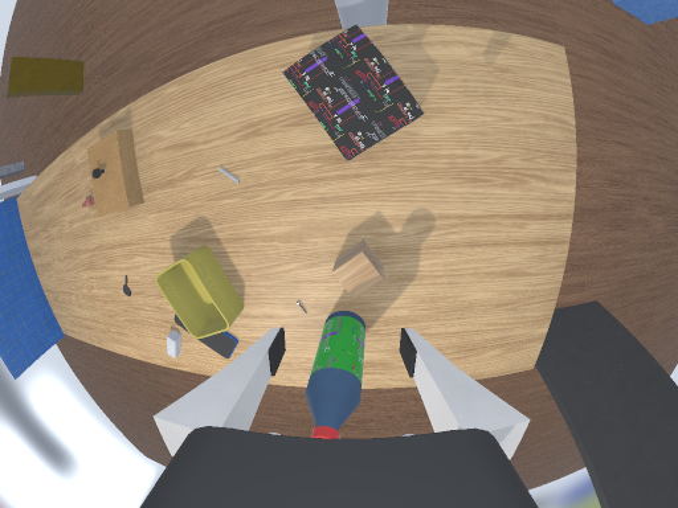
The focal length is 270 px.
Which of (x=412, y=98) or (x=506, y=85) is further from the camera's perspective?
(x=506, y=85)

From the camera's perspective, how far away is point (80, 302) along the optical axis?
0.553 m

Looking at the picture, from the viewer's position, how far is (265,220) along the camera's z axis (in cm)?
37.9

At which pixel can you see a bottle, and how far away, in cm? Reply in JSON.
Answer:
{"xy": [337, 373], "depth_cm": 29.2}

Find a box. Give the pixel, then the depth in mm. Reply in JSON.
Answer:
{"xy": [352, 91], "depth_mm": 241}

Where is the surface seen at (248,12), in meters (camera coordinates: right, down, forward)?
(-0.398, -1.059, 0.779)

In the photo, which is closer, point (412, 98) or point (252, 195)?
point (412, 98)

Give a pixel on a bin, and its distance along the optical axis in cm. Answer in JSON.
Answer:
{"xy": [195, 298], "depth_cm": 45.0}

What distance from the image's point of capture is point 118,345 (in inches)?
22.97

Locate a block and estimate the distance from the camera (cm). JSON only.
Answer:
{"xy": [174, 344], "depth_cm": 48.0}

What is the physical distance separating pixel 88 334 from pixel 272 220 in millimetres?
884

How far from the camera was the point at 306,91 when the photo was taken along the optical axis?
24.5cm

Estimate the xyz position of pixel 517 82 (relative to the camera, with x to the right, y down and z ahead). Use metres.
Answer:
(0.247, -0.238, 0.257)

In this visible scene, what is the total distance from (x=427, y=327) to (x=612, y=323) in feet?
4.606

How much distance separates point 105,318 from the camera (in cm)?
54.6

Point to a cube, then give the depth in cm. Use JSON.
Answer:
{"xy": [359, 270], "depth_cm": 33.6}

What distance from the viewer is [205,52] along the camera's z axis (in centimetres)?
86.2

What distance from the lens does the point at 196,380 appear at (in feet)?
5.485

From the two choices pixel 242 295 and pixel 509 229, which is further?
pixel 242 295

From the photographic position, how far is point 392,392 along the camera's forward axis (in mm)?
1438

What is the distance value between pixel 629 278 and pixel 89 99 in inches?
144.11

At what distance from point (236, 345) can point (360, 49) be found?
519 millimetres
